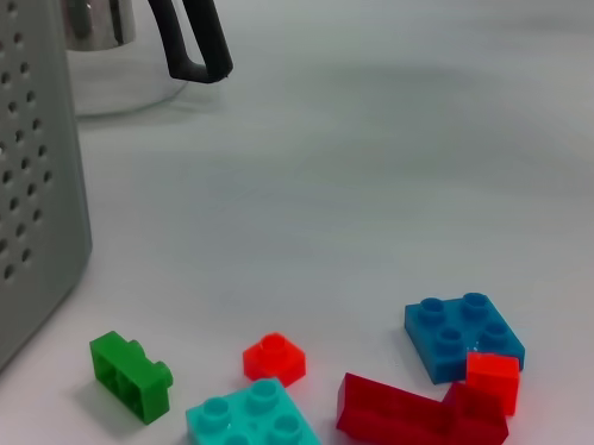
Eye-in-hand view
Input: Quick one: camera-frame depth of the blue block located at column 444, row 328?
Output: ~25.0 cm
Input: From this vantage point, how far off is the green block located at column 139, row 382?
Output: ~23.0 cm
